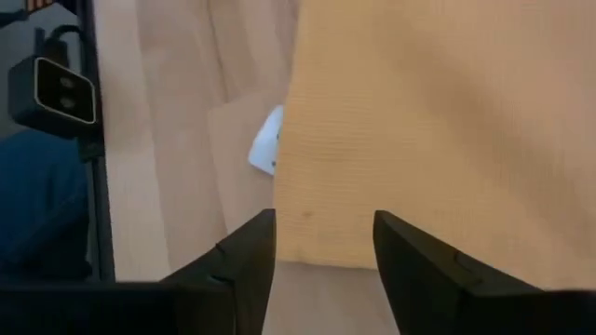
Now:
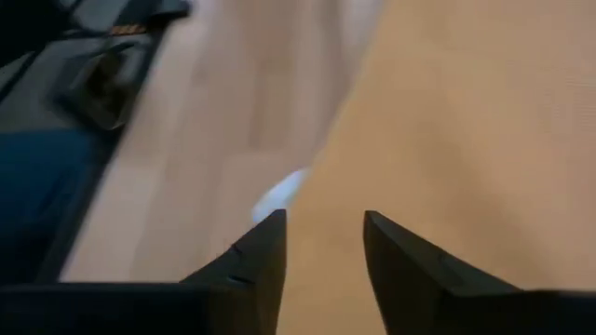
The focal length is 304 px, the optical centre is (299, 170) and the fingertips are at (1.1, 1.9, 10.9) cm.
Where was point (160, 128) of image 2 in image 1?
[136, 106]
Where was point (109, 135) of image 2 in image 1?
[94, 129]
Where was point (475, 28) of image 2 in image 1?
out of view
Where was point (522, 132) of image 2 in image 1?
out of view
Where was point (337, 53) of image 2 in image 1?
out of view
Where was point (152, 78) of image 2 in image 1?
[103, 57]
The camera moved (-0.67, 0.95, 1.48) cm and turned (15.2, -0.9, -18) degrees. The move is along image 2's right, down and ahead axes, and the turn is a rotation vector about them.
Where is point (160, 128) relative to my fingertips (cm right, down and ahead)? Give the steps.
Same point in image 1: (136, 106)
Lens distortion: small, but the point shifts too little to triangulate reliably
Depth ≈ 24.3 cm
Right of the camera = (x - centre x) × depth / focal length = (160 - 299) × 24.3 / 304 = -11.1 cm
Down from the camera = (y - centre y) × depth / focal length = (128 - 170) × 24.3 / 304 = -3.4 cm
From the fingertips = (right, down, depth) - fingertips = (-11.1, -3.4, 24.3) - (1.1, 1.9, 10.9) = (-12.2, -5.3, 13.4) cm
Between the fingers? no
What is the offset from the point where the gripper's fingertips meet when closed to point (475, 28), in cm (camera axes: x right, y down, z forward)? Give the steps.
Same point in image 1: out of view, so can't triangulate
Depth ≈ 25.9 cm
Right of the camera ≈ 15.2 cm
Down from the camera ≈ -12.2 cm
From the fingertips = (right, down, depth) - fingertips = (15.2, -12.2, 25.9) - (1.1, 1.9, 10.9) = (14.1, -14.1, 15.0) cm
Between the fingers? no
